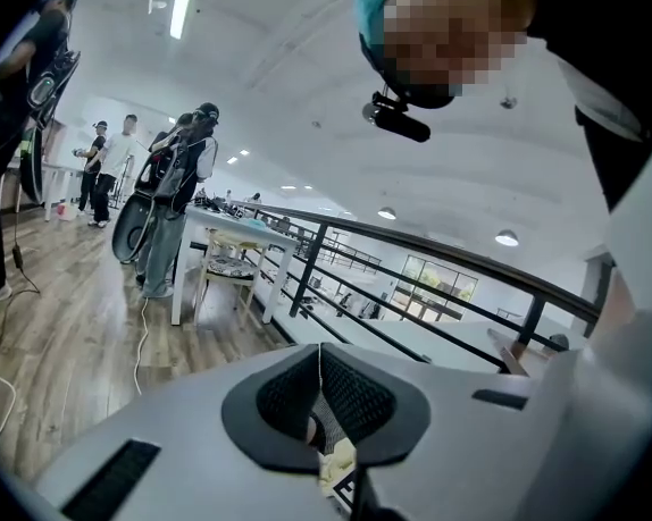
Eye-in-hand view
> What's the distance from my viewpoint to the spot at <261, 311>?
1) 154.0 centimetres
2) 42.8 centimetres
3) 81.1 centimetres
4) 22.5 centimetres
1)
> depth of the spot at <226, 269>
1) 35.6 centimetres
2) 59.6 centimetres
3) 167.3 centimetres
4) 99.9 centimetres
4)
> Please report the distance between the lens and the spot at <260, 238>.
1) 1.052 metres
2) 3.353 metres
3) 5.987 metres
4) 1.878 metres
1)
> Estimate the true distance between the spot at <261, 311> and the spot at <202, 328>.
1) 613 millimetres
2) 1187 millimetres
1)
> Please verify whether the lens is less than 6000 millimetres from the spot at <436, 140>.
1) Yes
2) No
1)
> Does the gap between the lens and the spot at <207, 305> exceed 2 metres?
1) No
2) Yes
1)
